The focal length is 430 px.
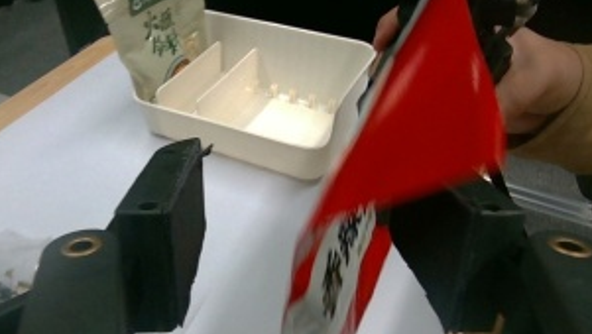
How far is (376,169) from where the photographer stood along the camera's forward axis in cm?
9.4

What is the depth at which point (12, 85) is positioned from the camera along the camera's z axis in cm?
171.5

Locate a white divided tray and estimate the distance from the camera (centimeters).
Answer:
(248, 150), 42.5 centimeters

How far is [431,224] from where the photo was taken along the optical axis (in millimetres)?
94

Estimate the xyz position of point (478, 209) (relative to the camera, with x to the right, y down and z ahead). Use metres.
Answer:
(0.034, 0.008, 0.081)

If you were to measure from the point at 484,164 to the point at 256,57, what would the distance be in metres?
0.44

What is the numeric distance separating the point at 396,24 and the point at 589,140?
17.0cm

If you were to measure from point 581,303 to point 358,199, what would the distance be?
45 mm

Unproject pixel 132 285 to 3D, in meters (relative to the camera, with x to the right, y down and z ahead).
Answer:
(-0.031, 0.023, 0.079)

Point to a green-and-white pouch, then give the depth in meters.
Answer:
(154, 20), 0.447 meters

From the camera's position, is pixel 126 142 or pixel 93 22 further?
pixel 93 22

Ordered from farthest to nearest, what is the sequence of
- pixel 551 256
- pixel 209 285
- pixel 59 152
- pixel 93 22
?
1. pixel 93 22
2. pixel 59 152
3. pixel 209 285
4. pixel 551 256

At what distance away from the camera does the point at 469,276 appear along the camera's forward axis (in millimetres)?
83

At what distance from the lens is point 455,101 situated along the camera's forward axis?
3.50 inches

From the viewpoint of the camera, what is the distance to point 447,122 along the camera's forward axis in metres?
0.09

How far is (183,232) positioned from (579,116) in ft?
1.04

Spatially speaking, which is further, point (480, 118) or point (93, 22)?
point (93, 22)

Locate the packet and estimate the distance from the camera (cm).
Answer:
[433, 124], 9.0 cm

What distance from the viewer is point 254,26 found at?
0.49 meters

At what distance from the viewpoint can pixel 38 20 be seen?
2171 mm
